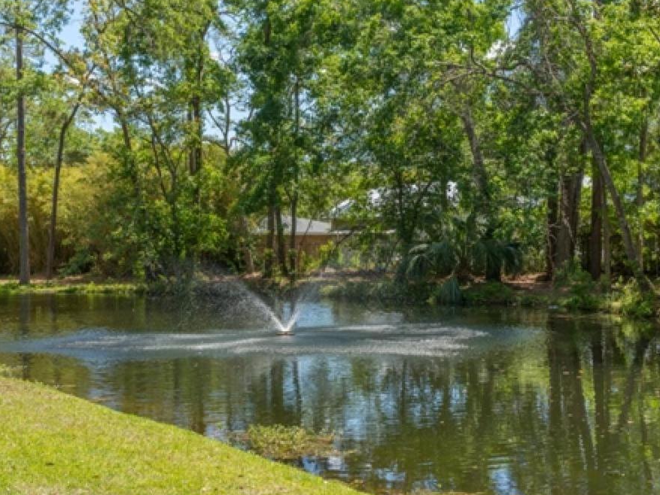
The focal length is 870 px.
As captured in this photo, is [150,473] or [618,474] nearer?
[150,473]

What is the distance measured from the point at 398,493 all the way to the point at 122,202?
2757 centimetres

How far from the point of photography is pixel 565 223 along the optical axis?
26139 millimetres

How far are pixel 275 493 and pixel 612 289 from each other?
842 inches

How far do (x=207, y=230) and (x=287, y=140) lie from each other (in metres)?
4.65

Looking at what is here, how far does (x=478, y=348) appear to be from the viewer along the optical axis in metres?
17.4

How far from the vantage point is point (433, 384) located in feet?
44.8

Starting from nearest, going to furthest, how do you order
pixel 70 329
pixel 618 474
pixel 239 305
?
pixel 618 474 → pixel 70 329 → pixel 239 305

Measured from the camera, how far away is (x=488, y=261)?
29.4 m

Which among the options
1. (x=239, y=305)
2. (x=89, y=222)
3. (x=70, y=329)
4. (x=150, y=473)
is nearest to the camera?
(x=150, y=473)

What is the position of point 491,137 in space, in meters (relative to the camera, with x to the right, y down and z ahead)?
(5.35, -3.64, 28.63)

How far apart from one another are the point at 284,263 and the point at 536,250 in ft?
34.4

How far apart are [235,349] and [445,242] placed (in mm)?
13164

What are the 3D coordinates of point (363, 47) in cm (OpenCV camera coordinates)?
(109, -659, 2847)

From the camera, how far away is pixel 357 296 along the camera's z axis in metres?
30.3

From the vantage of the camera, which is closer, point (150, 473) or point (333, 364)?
point (150, 473)

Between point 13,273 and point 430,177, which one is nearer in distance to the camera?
point 430,177

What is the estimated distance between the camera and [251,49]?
31.9 metres

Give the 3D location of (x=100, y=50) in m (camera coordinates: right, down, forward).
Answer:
(-8.18, -7.04, 30.94)

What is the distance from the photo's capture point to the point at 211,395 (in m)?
12.7

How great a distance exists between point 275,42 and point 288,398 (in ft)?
71.8

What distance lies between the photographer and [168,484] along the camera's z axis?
21.7 ft

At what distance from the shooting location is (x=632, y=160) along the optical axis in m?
28.2
